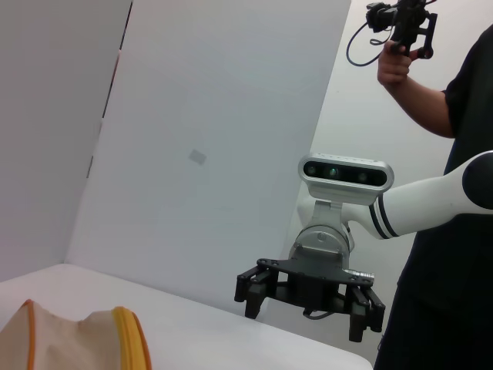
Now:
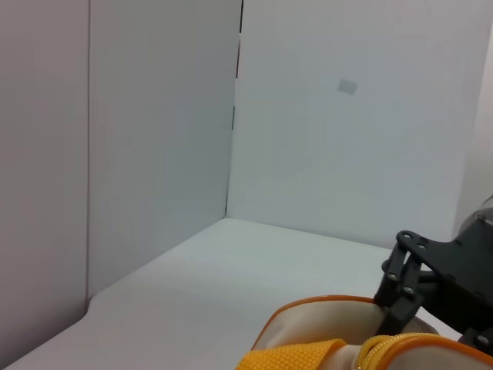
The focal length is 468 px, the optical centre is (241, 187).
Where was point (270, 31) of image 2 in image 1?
[138, 96]
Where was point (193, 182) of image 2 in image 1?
[33, 220]
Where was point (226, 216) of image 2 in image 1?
[65, 261]
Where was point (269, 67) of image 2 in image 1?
[132, 127]
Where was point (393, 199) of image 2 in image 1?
[224, 262]
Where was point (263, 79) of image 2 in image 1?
[125, 137]
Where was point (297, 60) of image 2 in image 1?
[158, 126]
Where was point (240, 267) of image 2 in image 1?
[62, 308]
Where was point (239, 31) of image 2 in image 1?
[109, 91]
